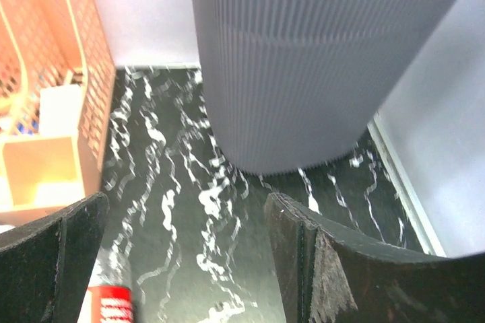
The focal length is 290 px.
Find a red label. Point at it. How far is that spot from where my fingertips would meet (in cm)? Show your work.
Where the fingertips would meet: at (185, 198), depth: about 14.9 cm
Red label: at (111, 301), depth: about 24.4 cm
Ahead = object depth - fingertip depth = 24.4 - 14.9 = 9.5 cm
Right of the fingertips: about -6.8 cm
Down from the fingertips: about 9.8 cm
Total distance = sqrt(ahead^2 + right^2 + down^2) = sqrt(9.5^2 + (-6.8)^2 + 9.8^2) = 15.2 cm
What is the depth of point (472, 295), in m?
0.043
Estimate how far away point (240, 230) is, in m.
0.341
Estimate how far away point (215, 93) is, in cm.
33.8
